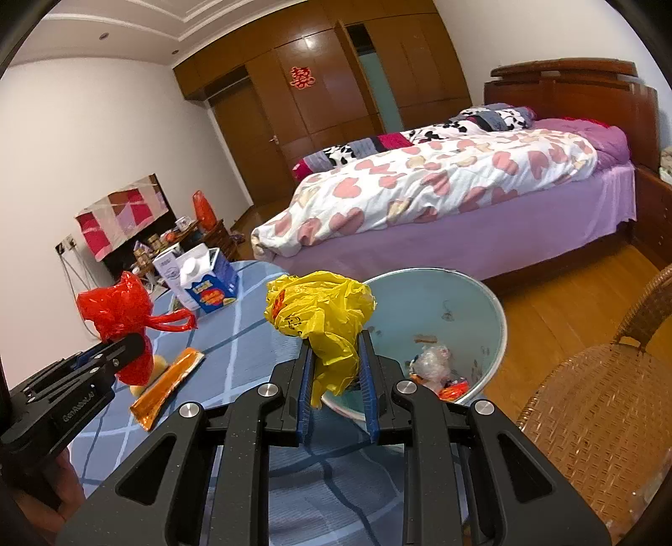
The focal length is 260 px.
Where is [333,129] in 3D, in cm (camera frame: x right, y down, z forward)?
(1.5, -185.8, 292.4)

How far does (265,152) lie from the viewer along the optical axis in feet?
11.741

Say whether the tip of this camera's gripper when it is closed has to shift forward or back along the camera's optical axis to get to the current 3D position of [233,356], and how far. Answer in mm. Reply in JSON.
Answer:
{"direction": "forward", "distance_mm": 176}

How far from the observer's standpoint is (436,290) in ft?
1.111

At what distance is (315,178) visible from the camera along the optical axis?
1461 millimetres

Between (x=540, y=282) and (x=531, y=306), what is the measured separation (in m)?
0.166

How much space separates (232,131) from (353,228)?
3.728 m

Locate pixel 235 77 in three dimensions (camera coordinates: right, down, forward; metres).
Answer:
(-1.409, -2.872, 2.758)

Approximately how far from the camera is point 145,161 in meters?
1.845

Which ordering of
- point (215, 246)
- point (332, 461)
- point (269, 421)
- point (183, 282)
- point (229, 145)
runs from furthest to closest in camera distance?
point (229, 145) > point (215, 246) > point (183, 282) > point (332, 461) > point (269, 421)

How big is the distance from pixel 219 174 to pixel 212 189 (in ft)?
1.440

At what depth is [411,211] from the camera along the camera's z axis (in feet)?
2.487

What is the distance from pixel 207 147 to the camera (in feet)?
10.117

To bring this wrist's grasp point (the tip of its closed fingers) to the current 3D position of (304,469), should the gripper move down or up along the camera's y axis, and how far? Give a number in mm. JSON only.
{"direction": "down", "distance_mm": 158}

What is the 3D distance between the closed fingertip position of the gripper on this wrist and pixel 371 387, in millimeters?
52

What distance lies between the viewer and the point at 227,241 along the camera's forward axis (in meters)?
2.328

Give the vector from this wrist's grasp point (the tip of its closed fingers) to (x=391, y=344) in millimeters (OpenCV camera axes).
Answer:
(95, 76, 277)

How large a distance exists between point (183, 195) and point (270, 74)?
1.880m

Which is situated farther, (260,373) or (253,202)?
(253,202)

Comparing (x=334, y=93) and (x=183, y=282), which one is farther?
(x=334, y=93)

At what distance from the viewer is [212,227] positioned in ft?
6.907

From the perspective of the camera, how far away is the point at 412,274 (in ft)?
1.128

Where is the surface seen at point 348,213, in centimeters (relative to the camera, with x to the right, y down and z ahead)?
(5.1, -19.2, 79.2)

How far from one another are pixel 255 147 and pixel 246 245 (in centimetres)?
187.2

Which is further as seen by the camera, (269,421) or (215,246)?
(215,246)

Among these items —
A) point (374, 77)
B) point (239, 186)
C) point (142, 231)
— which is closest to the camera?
point (142, 231)

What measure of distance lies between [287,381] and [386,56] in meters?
3.711
